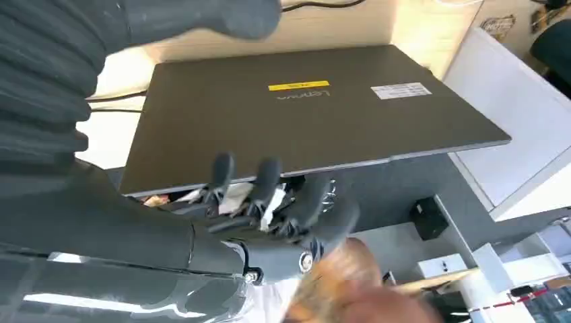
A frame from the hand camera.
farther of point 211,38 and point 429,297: point 429,297
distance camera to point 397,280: 2.566 metres
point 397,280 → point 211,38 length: 2.709 metres
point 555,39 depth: 0.486 metres
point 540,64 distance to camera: 0.553 metres
